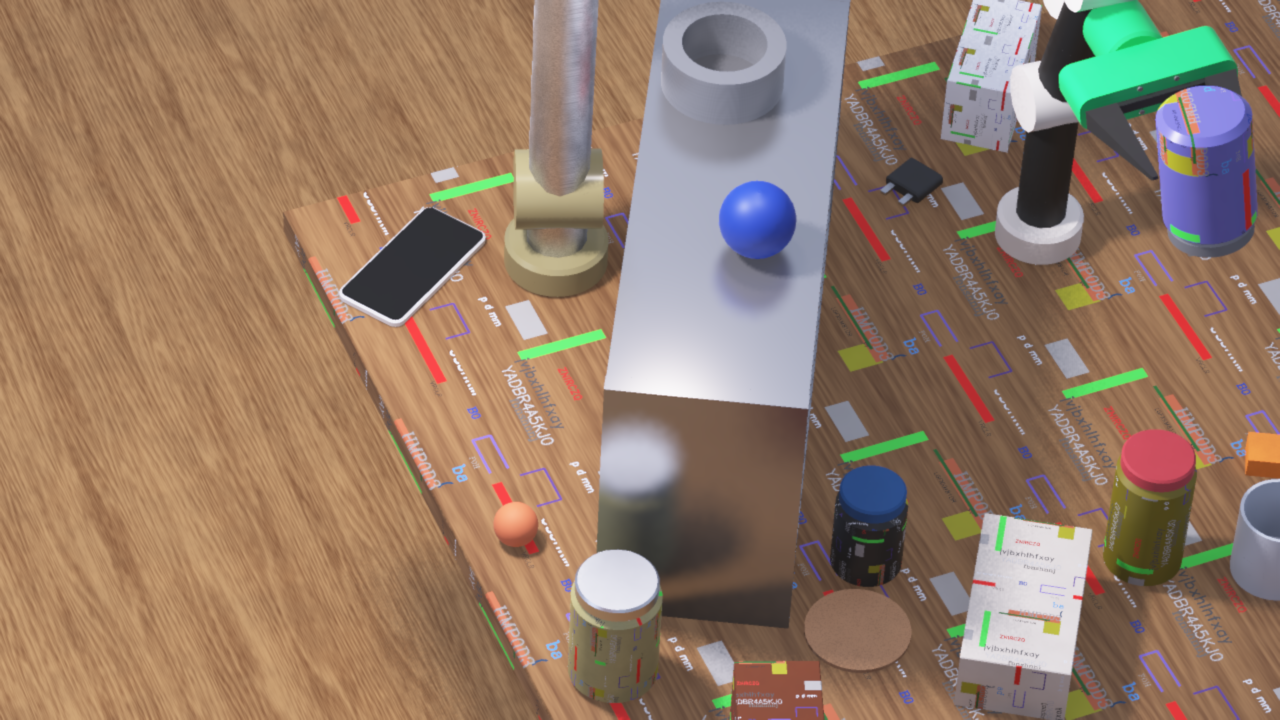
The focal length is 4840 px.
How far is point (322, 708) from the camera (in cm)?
519.6
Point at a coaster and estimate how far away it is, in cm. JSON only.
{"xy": [857, 630], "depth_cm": 422.8}
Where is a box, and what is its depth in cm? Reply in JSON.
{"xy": [1023, 617], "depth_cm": 416.6}
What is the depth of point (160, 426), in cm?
547.7
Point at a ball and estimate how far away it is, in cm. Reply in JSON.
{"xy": [515, 524], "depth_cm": 425.9}
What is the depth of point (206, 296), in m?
5.625
